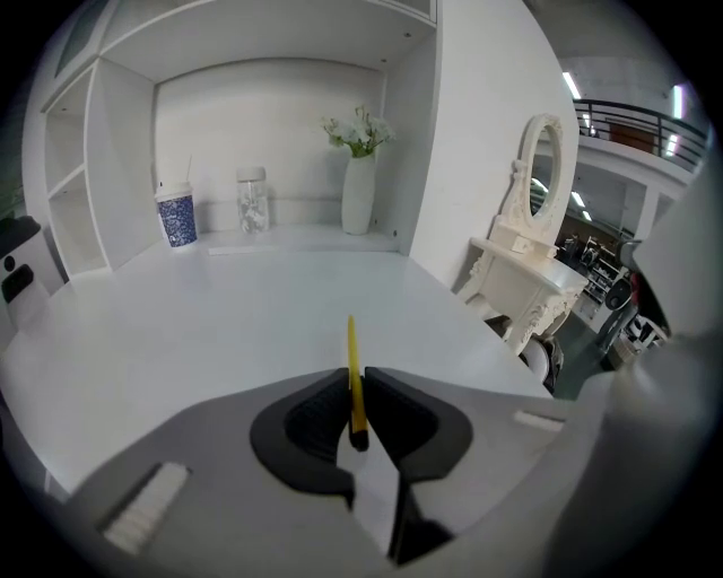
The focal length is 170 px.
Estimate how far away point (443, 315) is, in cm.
20.2
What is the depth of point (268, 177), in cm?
40.1
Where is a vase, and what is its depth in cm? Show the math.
Pixel: (357, 199)
Opposite edges: (342, 193), (373, 194)
Apparent size = √((373 − 342)² + (194 − 193)²) = 31 px
Real size ≈ 7.1 cm
Distance from the camera = focal length × real size / apparent size = 170 × 7.1 / 31 = 38.9 cm
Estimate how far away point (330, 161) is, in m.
0.42
